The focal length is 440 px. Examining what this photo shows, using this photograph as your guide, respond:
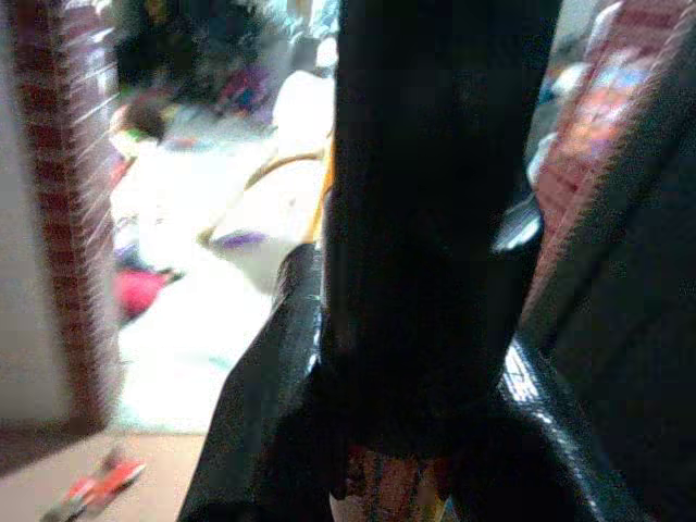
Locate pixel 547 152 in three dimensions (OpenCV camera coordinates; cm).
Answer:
(40.3, -22.7, 93.4)

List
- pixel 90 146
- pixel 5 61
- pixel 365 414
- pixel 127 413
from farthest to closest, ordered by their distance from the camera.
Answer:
pixel 127 413
pixel 90 146
pixel 5 61
pixel 365 414

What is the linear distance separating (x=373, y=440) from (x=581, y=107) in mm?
961

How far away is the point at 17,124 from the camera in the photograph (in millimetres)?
569

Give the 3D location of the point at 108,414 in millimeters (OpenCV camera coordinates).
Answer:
(-533, 331, 955)

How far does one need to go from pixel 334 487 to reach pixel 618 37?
963 millimetres

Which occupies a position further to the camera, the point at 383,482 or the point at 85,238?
the point at 85,238

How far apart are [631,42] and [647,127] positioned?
0.485 ft

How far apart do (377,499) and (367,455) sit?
12 mm

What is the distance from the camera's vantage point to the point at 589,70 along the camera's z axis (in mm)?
845

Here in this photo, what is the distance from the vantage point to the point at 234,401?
0.059 metres

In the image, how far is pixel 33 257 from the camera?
68.7 cm

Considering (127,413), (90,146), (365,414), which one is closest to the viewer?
(365,414)

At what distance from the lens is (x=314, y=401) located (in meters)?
0.060

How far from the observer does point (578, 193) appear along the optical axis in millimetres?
850

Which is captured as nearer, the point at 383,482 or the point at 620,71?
the point at 383,482

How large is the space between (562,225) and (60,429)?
1.103m

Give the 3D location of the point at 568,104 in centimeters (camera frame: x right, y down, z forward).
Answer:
(42.6, -31.3, 88.9)

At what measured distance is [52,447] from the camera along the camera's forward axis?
2.901ft

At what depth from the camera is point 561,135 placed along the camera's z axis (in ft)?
2.957

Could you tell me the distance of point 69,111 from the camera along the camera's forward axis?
58.5 cm

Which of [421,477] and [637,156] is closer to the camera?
[421,477]
